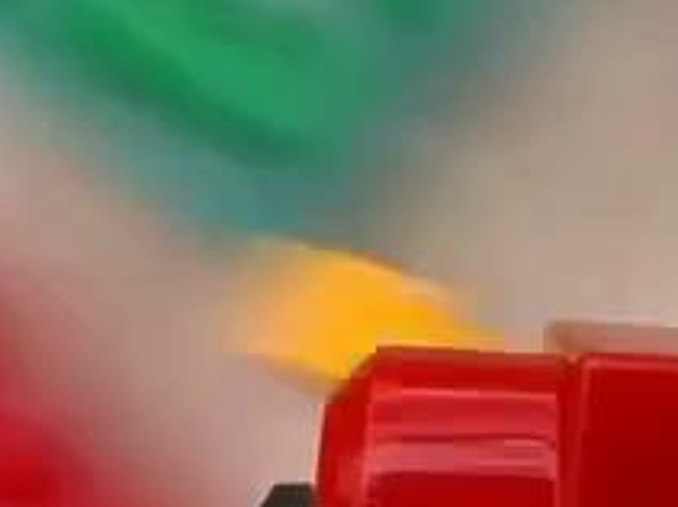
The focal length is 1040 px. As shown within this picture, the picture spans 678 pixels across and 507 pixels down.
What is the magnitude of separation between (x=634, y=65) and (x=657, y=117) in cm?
1.7

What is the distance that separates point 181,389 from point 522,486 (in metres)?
0.226

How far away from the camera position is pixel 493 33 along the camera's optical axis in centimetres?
31.0

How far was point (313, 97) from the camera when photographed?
30.7cm

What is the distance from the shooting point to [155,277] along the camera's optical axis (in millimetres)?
308

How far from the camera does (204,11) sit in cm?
31.8

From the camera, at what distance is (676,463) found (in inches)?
2.85

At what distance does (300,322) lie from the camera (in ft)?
0.846

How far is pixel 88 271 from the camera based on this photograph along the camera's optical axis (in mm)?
315

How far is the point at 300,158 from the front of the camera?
308mm

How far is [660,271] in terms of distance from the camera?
0.889 ft

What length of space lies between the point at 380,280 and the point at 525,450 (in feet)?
0.599

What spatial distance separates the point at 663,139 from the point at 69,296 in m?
0.176

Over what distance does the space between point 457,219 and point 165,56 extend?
0.095 metres

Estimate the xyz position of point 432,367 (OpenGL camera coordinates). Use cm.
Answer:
(0.8, -0.9, -8.3)

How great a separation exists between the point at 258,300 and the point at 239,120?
5.2 cm

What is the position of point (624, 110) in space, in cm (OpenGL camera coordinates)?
(8.0, 3.9, -29.1)

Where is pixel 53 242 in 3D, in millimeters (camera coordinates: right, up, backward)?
(-85, 3, -321)
